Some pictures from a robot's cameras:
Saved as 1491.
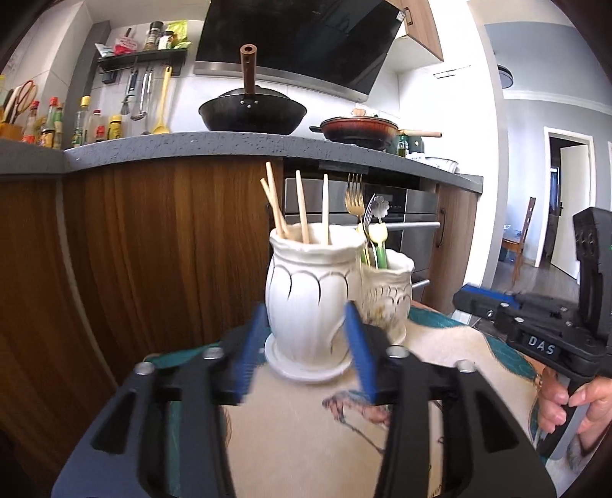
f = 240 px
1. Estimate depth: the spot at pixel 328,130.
33.0 in
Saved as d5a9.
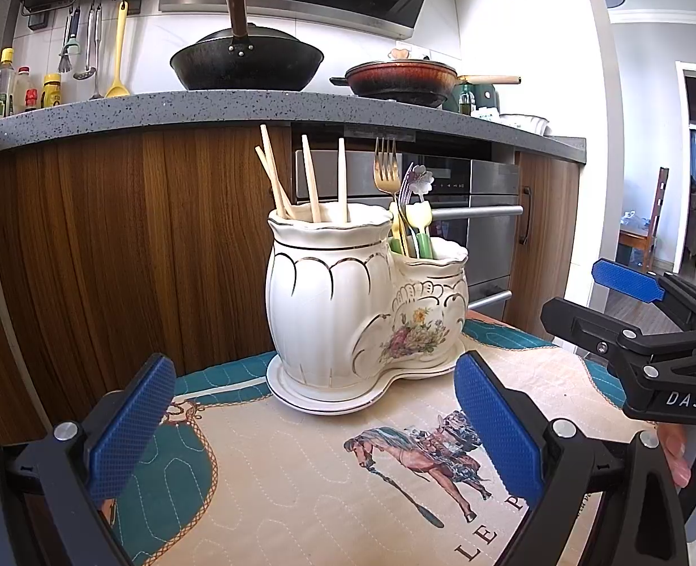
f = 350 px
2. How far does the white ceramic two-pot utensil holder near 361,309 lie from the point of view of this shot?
8.6 in
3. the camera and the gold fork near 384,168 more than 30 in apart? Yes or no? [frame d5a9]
no
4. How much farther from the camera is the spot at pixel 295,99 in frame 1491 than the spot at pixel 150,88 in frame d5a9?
8.1 in
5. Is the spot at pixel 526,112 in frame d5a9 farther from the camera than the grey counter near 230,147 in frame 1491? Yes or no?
yes
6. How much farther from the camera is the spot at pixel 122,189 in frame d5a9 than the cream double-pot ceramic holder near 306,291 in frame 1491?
7.7 in
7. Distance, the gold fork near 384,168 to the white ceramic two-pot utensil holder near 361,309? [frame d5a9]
7.1 in
